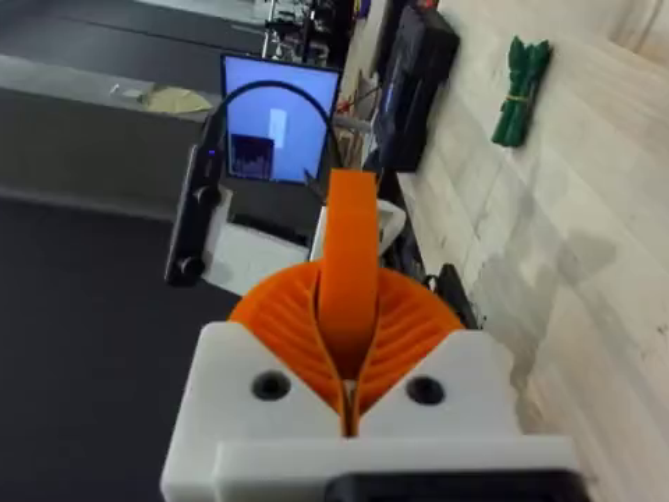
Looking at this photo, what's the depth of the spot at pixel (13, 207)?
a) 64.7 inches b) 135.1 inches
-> b
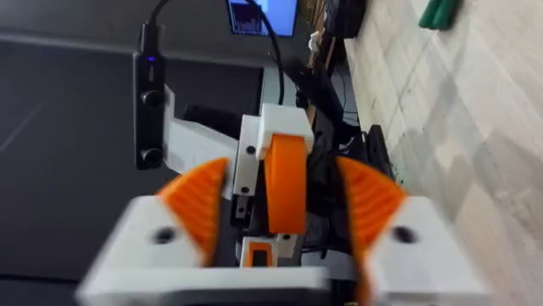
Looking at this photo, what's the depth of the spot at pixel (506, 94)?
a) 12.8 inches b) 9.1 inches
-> b
